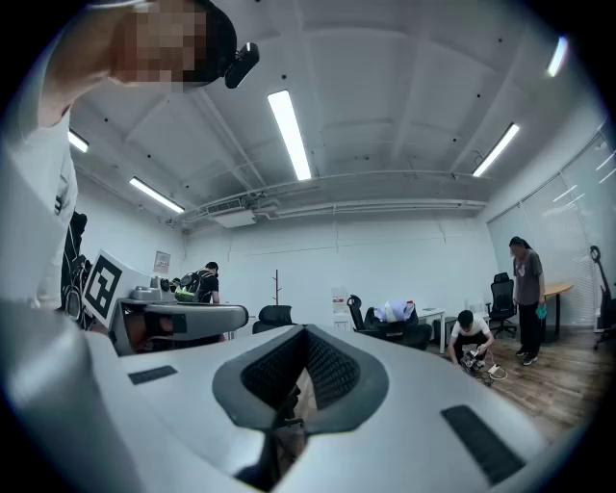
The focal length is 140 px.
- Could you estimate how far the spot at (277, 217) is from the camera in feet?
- 9.3 ft
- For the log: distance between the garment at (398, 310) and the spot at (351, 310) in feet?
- 4.2 ft
